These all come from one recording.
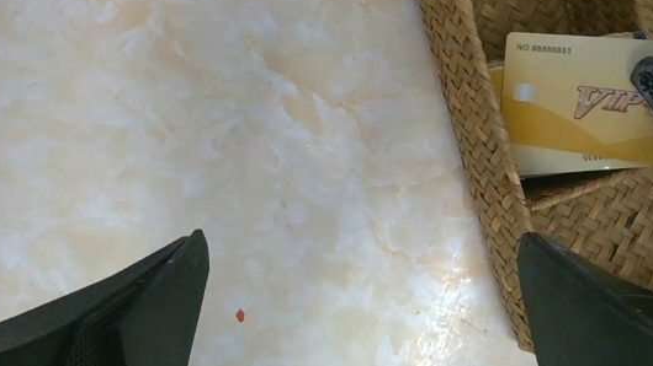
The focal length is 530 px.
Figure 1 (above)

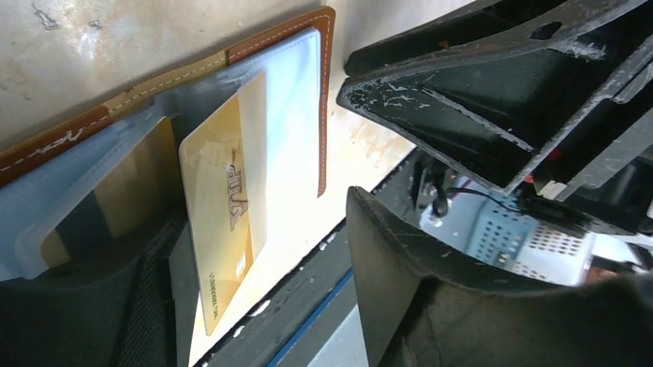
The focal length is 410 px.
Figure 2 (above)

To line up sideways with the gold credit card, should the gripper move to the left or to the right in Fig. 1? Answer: right
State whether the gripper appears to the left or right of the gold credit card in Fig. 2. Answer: right
